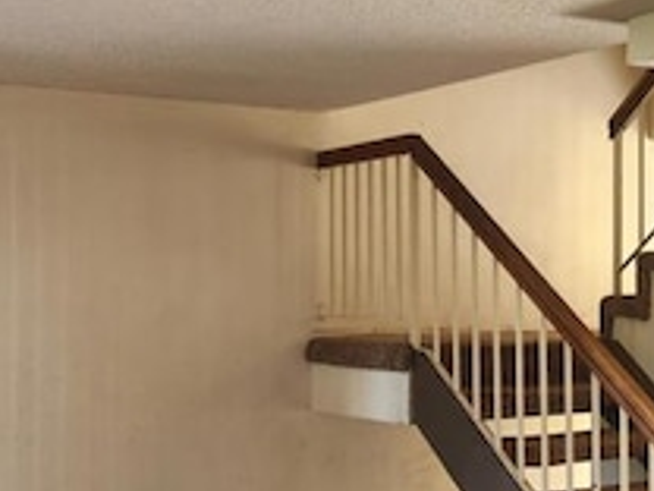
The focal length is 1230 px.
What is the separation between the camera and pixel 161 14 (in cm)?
333

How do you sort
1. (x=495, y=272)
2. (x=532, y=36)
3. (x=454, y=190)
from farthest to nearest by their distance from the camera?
(x=495, y=272), (x=454, y=190), (x=532, y=36)

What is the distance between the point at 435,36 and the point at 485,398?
4.43ft

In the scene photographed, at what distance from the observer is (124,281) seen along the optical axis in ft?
15.8

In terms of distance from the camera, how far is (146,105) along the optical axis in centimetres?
489

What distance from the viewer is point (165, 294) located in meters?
4.89

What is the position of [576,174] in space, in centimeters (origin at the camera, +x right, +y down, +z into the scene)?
(119, -34, 577)

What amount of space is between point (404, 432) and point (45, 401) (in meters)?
1.56

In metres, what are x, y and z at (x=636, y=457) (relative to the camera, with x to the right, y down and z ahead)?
(1.14, 0.78, 4.39)

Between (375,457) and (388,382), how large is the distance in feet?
3.12

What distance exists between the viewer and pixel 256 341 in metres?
5.06

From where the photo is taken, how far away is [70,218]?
475 cm

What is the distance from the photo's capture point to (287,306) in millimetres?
5131

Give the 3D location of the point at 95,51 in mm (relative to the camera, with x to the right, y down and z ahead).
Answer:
(-689, -584, 3911)

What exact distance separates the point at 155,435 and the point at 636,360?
1899mm

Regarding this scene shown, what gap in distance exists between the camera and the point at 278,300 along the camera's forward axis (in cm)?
511

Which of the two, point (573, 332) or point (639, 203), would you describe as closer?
point (573, 332)

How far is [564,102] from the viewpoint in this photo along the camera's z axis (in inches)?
227

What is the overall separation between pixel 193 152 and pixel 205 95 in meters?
0.27

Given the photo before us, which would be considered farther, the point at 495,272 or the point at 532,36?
the point at 495,272

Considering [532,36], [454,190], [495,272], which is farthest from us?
[495,272]

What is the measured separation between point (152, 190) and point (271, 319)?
2.32ft

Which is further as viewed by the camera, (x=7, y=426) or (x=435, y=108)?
(x=435, y=108)
